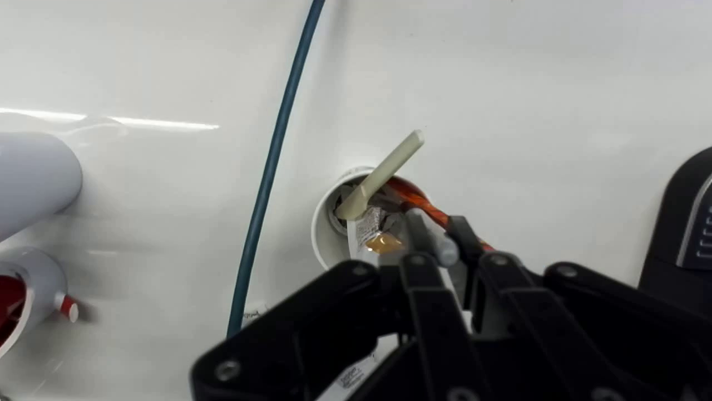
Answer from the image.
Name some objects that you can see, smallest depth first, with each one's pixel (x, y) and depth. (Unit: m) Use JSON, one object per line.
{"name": "beige plastic stick", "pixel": [355, 204], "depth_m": 0.295}
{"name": "white cup", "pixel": [330, 247], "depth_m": 0.303}
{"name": "white cylinder", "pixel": [40, 175], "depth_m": 0.309}
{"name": "white cup", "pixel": [44, 281], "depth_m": 0.356}

